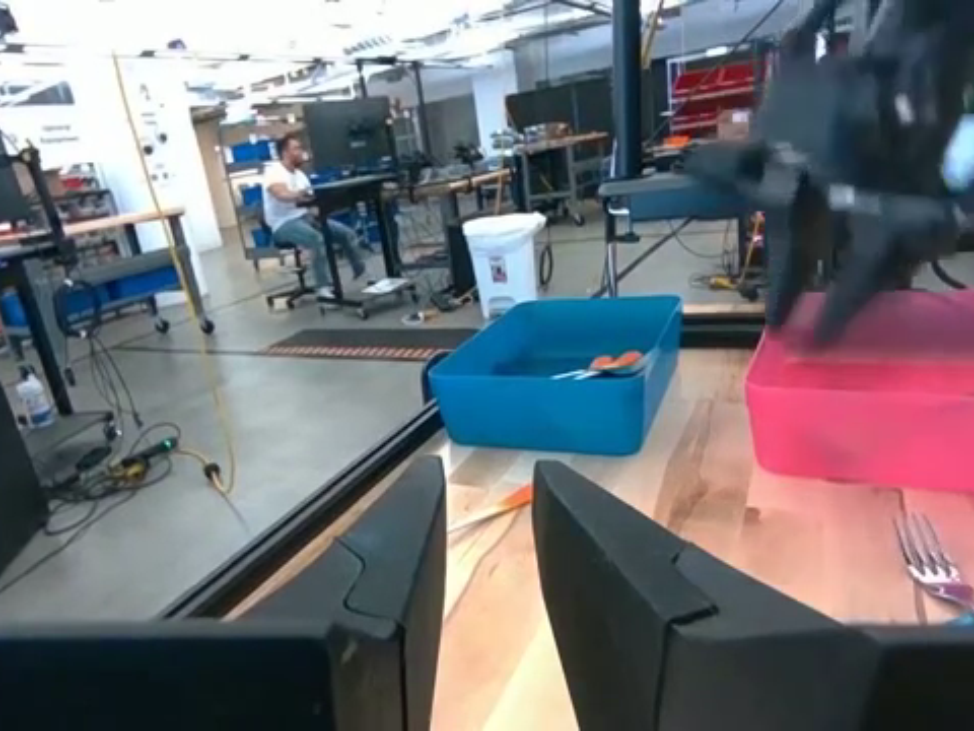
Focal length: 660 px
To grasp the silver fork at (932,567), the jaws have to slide right.
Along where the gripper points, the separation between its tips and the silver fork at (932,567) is 19.6 centimeters.
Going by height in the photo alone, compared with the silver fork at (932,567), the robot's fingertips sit higher.
